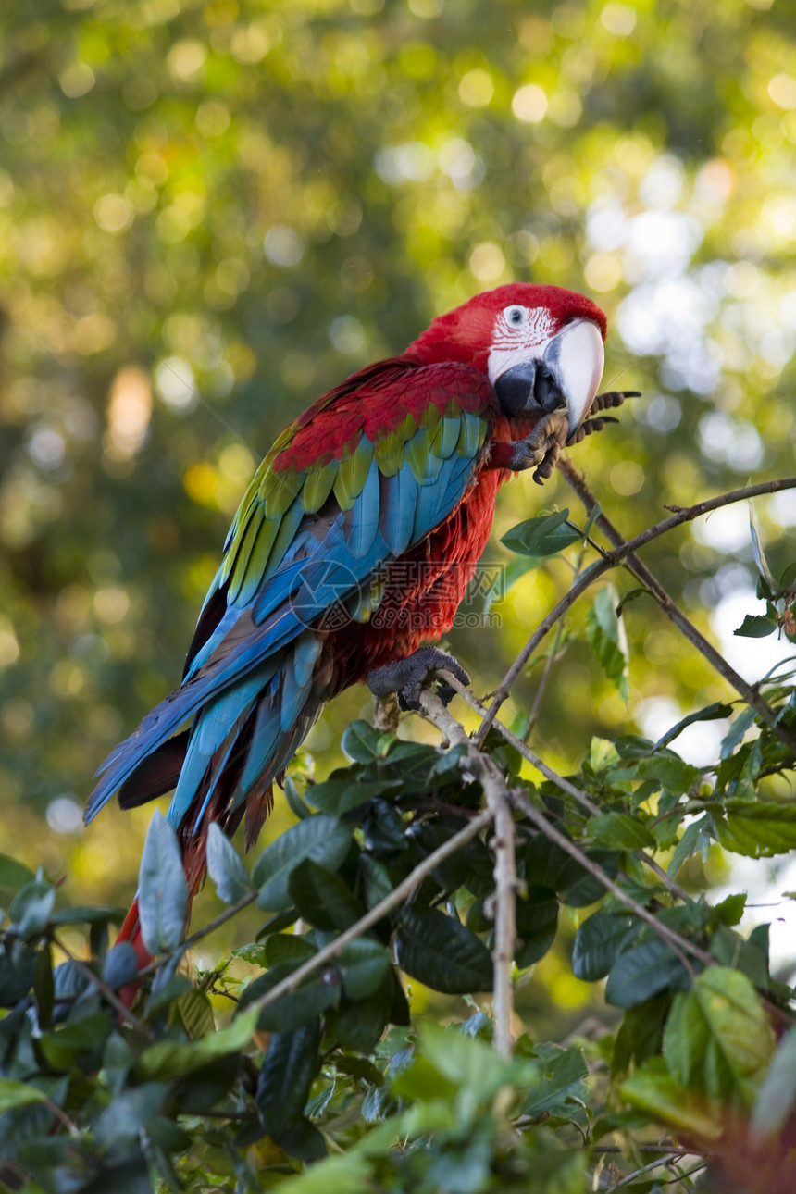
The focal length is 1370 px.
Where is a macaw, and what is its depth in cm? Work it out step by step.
Pixel: (349, 547)
Endpoints: (119, 939), (564, 289)
Size in the image = √((564 - 119)² + (939 - 289)²) = 788 px
Real size ≈ 55.0 cm
Depth = focal length × real size / size in the image = 1370 × 55.0 / 788 = 95.6 cm
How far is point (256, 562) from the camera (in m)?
0.954
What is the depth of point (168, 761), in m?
0.892
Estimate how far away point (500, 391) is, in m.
1.025
